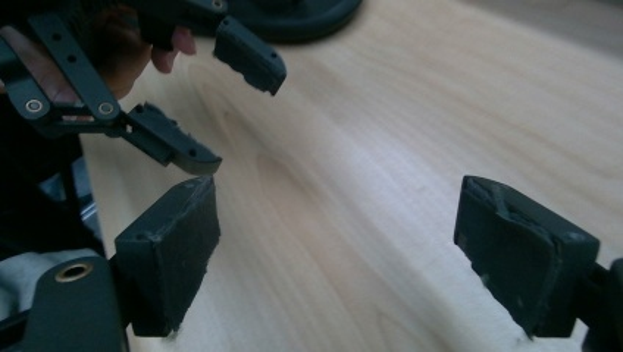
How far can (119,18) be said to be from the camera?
19.2 cm

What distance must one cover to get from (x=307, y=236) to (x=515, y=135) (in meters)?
0.129

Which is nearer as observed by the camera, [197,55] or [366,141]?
[366,141]

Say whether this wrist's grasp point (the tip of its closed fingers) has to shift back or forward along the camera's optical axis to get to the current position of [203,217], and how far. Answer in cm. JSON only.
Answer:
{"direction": "back", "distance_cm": 2.9}

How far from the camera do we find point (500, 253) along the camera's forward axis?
0.075m

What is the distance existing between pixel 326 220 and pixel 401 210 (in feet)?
0.139

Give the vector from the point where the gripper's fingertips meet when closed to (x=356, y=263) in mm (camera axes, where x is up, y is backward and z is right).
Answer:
(-40, -56, 15)

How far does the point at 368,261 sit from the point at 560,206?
0.096m

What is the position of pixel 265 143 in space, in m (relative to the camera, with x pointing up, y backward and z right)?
(0.023, -0.229, -0.033)

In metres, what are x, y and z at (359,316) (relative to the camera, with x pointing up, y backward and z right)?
(-0.069, -0.155, 0.024)

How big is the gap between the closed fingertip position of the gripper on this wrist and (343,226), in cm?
7.2

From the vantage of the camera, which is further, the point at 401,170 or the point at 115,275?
the point at 401,170

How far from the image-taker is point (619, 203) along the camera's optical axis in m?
0.146

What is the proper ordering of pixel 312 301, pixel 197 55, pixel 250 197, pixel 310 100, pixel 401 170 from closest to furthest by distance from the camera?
1. pixel 312 301
2. pixel 401 170
3. pixel 250 197
4. pixel 310 100
5. pixel 197 55

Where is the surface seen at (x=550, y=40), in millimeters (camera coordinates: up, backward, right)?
(86, -201, 152)

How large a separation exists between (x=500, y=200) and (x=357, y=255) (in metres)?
0.102

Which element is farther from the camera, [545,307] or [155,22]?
[155,22]

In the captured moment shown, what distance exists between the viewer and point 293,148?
0.219 m

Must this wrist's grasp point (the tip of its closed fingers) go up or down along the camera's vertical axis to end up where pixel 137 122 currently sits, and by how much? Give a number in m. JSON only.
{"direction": "up", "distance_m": 0.029}

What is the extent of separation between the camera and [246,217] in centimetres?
20.3

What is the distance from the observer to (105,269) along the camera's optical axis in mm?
63

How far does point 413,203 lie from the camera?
175 millimetres

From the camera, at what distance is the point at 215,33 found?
0.534 ft

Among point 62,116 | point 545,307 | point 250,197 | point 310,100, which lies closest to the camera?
point 545,307

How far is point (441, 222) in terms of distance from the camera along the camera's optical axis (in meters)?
0.166

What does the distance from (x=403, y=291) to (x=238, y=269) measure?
0.305ft

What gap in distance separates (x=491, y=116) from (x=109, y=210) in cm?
27.3
